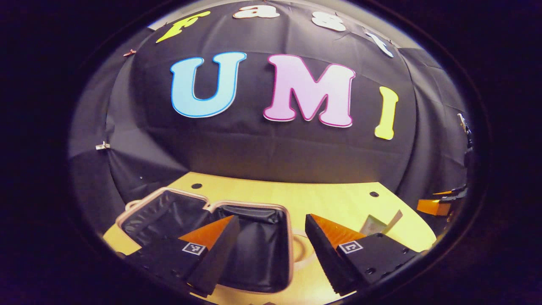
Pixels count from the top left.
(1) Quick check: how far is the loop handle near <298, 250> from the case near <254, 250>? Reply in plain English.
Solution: Going straight from the loop handle near <298, 250> to the case near <254, 250> covers 11.4 centimetres.
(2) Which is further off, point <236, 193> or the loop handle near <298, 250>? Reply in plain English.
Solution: From the camera's viewpoint, the farther of point <236, 193> and the loop handle near <298, 250> is point <236, 193>.
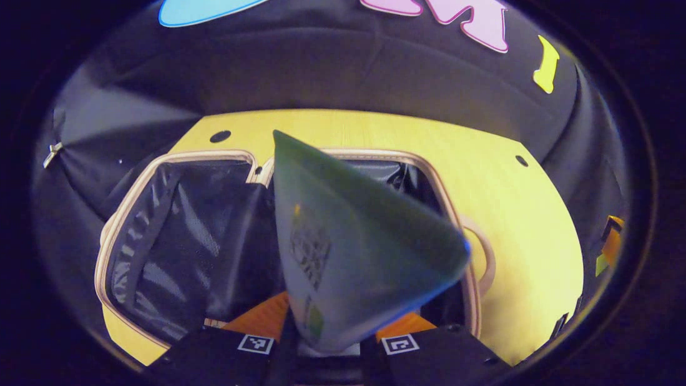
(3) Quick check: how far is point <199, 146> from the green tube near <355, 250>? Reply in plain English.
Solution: Going straight from point <199, 146> to the green tube near <355, 250> covers 49.7 centimetres.
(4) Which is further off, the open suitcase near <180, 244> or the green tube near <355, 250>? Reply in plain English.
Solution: From the camera's viewpoint, the farther of the open suitcase near <180, 244> and the green tube near <355, 250> is the open suitcase.
